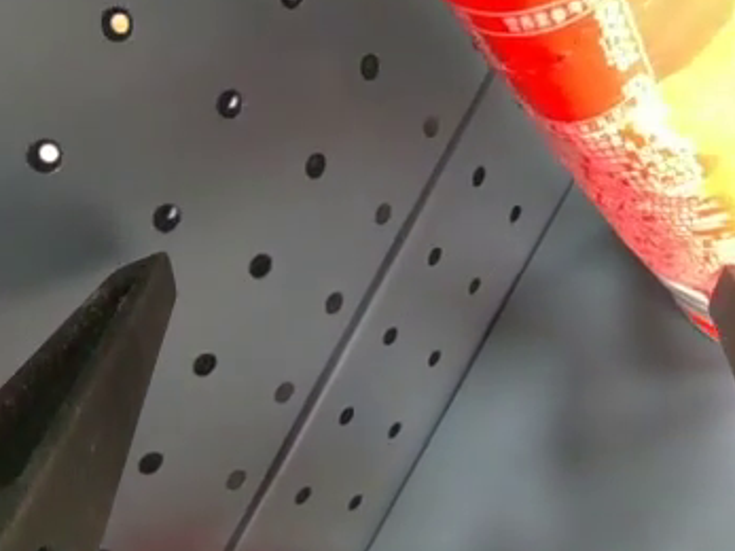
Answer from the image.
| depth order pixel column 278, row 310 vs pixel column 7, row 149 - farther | pixel column 278, row 310 |
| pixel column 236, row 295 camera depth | 16cm |
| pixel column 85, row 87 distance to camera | 12cm |
